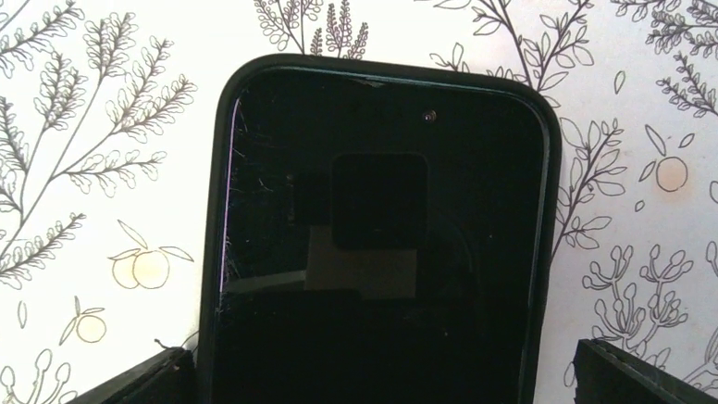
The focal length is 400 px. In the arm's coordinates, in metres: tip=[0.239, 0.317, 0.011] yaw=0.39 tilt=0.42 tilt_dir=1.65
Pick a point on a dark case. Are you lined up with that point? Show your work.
Dark case: pixel (212, 278)
Going straight down, the gripper lands at: (388, 365)
Error right in the image ~ -0.041 m
Error up in the image ~ 0.022 m
Image right, in the arm's axes = (cos(yaw), sin(yaw)) = (cos(0.39), sin(0.39)) = (0.925, 0.380)
Image up, in the arm's axes = (-sin(yaw), cos(yaw)) = (-0.380, 0.925)
Move = error right * image right + error up * image up = -0.041 * (0.925, 0.380) + 0.022 * (-0.380, 0.925) = (-0.046, 0.005) m
New position = tip + move = (0.239, 0.317) + (-0.046, 0.005) = (0.193, 0.322) m
Length of the move = sqrt((-0.046)**2 + 0.005**2) = 0.046 m
Lined up (within 0.02 m)? 0.046 >= 0.02, so no
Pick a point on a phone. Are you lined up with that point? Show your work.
Phone: pixel (380, 232)
Going straight down, the gripper lands at: (388, 365)
Error right in the image ~ -0.001 m
Error up in the image ~ 0.032 m
Image right, in the arm's axes = (cos(yaw), sin(yaw)) = (cos(0.39), sin(0.39)) = (0.925, 0.380)
Image up, in the arm's axes = (-sin(yaw), cos(yaw)) = (-0.380, 0.925)
Move = error right * image right + error up * image up = -0.001 * (0.925, 0.380) + 0.032 * (-0.380, 0.925) = (-0.013, 0.029) m
New position = tip + move = (0.239, 0.317) + (-0.013, 0.029) = (0.226, 0.346) m
Length of the move = sqrt((-0.013)**2 + 0.029**2) = 0.032 m
Lined up (within 0.02 m)? 0.032 >= 0.02, so no
